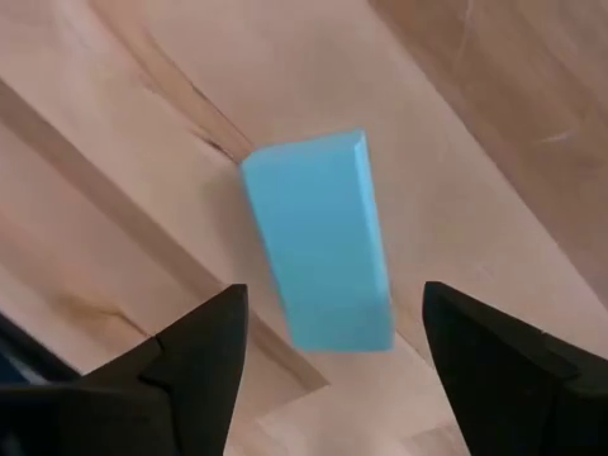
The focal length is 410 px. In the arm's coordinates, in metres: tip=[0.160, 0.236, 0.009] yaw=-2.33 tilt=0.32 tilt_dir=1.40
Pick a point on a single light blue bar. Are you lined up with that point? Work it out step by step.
Single light blue bar: at (319, 241)
Going straight down, the gripper lands at: (344, 289)
Gap right in the picture ≈ -0.007 m
Gap up in the picture ≈ 0.014 m
Picture right, in the arm's axes = (cos(yaw), sin(yaw)) = (cos(-2.33), sin(-2.33)) = (-0.688, -0.725)
Picture up, in the arm's axes = (-sin(yaw), cos(yaw)) = (0.725, -0.688)
Move = gap right × picture right + gap up × picture up = -0.007 × (-0.688, -0.725) + 0.014 × (0.725, -0.688) = (0.015, -0.005) m
New position = tip + move = (0.160, 0.236) + (0.015, -0.005) = (0.175, 0.231) m
Distance to move = √(0.015² + (-0.005)²) = 0.016 m
Lined up (within 0.02 m)? 0.016 < 0.02, so yes
